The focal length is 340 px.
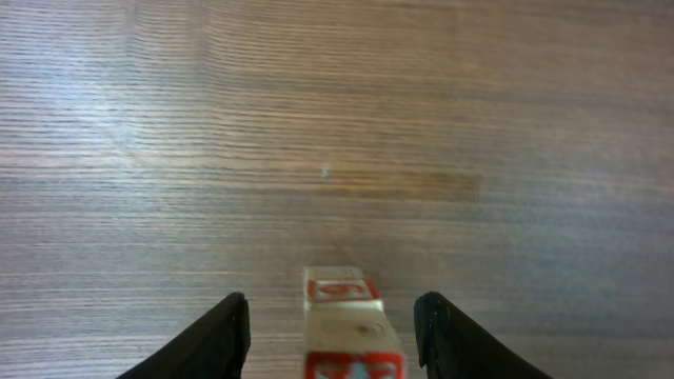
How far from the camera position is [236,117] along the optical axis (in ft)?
0.59

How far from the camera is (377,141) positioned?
0.609 ft

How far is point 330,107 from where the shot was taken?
0.18 m

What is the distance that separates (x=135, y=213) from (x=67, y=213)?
0.03m

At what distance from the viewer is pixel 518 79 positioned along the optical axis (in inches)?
7.49

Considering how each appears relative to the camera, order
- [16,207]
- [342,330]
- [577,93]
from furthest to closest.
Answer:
[577,93] → [16,207] → [342,330]

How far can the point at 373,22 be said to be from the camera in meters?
0.18

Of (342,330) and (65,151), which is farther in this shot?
(65,151)

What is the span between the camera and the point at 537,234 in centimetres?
19.4

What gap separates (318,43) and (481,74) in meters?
0.09

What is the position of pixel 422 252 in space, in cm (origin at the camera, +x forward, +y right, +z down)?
(18.9, 4.7, 3.4)

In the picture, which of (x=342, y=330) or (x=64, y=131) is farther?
(x=64, y=131)

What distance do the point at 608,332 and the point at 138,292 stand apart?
0.27 meters

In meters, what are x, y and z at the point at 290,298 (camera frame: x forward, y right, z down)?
(0.185, -0.026, 0.058)

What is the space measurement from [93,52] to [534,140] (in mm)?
241

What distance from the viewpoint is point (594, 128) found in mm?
194

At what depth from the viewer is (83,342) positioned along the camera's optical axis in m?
0.18

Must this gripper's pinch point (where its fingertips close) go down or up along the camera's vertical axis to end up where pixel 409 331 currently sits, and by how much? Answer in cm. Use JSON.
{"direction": "down", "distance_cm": 4.5}

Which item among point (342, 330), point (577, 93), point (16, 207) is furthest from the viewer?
point (577, 93)

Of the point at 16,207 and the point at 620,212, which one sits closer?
the point at 16,207

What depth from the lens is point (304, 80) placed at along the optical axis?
18.2 centimetres

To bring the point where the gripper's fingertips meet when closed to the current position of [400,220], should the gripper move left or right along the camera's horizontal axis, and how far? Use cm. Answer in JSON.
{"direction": "right", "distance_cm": 3.5}

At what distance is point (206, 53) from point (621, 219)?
251 millimetres

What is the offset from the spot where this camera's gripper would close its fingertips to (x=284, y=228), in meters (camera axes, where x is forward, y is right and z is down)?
(0.088, -0.027, -0.013)

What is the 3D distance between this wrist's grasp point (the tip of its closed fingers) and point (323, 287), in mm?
48

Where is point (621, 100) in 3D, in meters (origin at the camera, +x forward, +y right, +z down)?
(0.195, 0.164, -0.052)

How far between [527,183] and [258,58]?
0.16 m
